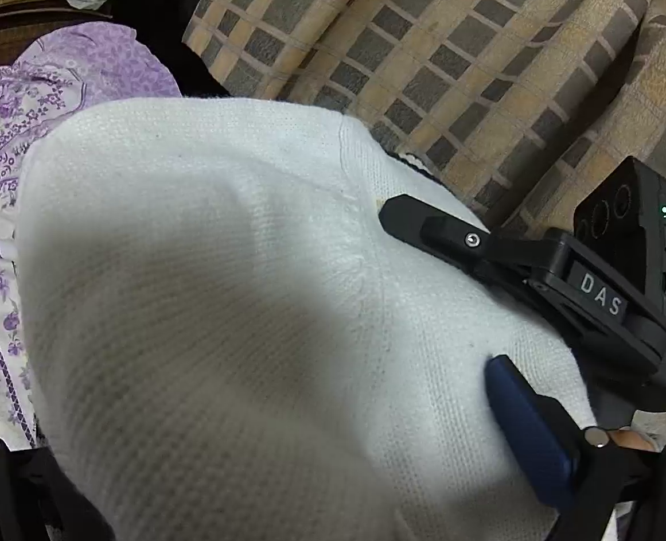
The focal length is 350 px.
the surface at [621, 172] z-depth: 130 mm
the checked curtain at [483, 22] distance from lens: 287 mm
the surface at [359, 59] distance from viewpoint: 354 mm
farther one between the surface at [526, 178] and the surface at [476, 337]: the surface at [526, 178]
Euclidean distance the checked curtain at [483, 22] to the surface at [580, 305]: 357 mm
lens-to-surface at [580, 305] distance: 84 mm
